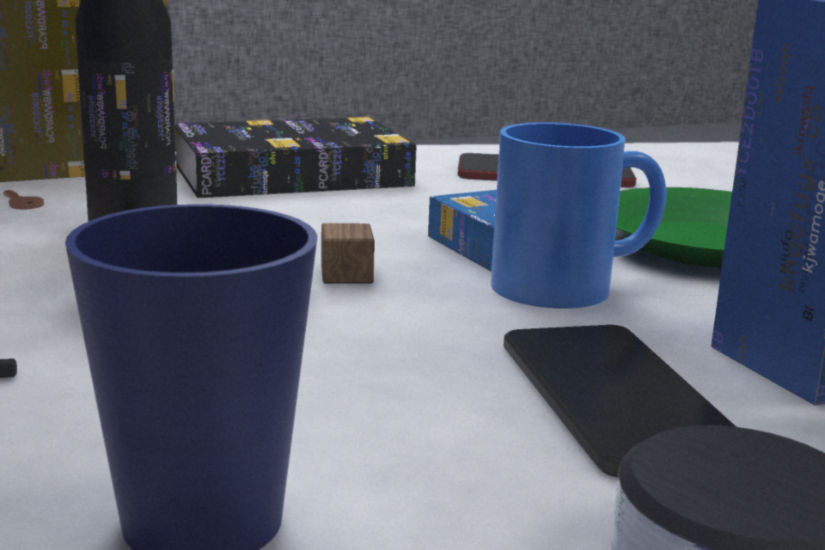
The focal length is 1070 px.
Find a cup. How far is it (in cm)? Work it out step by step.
Location: (195, 365)
Opposite edges: (91, 376), (299, 376)
Size in the image = 299 − 91 = 208 px
True size ≈ 6.7 cm
Depth = focal length × true size ÷ size in the image = 1070 × 6.7 ÷ 208 = 34.5 cm
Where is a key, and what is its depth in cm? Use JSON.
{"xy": [23, 201], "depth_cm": 76.7}
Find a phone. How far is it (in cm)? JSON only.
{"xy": [608, 388], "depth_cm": 48.7}
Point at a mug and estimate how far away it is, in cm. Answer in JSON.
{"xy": [565, 213], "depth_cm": 59.0}
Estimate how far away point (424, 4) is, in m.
4.199
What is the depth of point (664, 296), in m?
0.635
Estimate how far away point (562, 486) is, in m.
0.417
